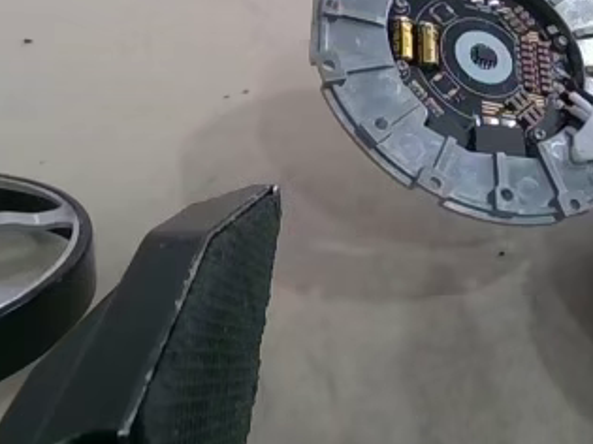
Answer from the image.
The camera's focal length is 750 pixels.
[request] Less than 9 cm from the camera: is that where point (460, 258) is? Reply YES or NO.
[reply] NO
[request] From this vantage point, how far off is point (518, 8)?
[reply] ~18.1 cm
[request] the depth at point (328, 341)?
[reply] ~17.9 cm
[request] Find the distance between point (179, 373) and the camera.
[reply] ~7.0 cm
